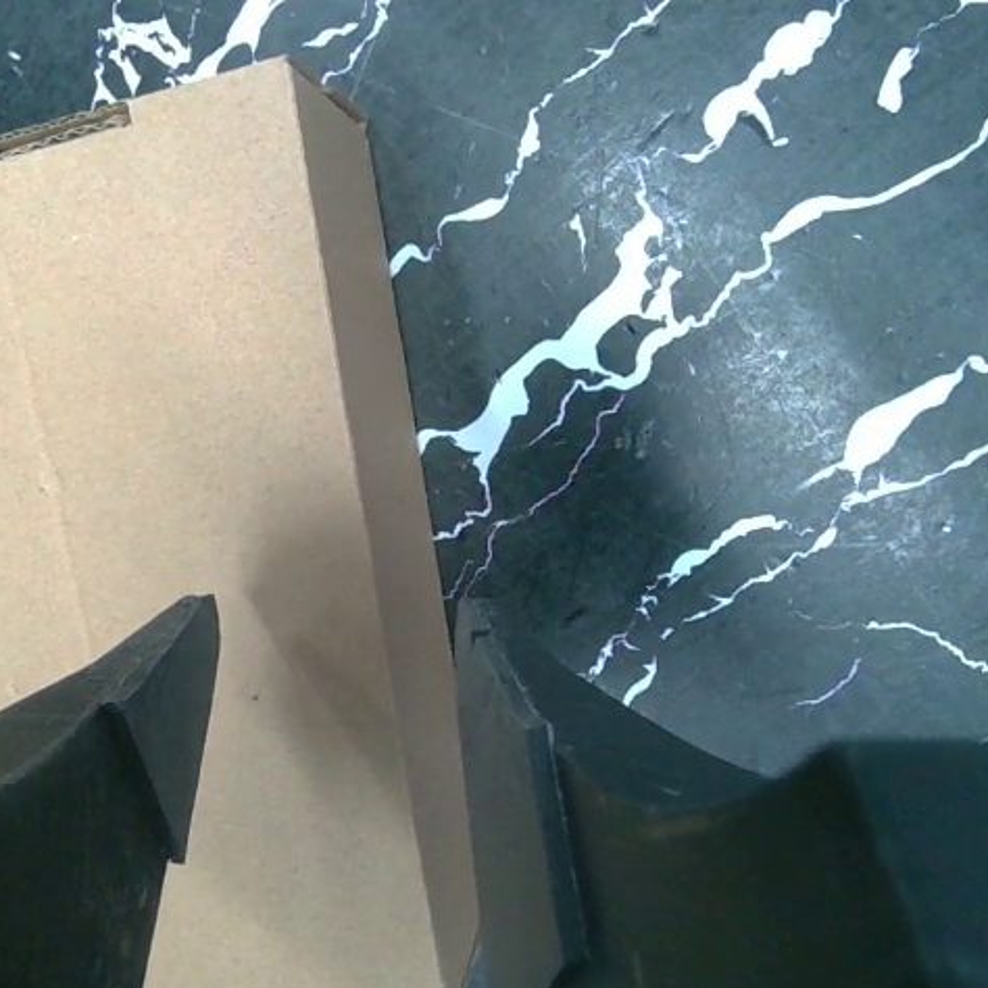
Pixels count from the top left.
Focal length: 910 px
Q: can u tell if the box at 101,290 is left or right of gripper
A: left
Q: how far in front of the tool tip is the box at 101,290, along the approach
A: ~0.053 m
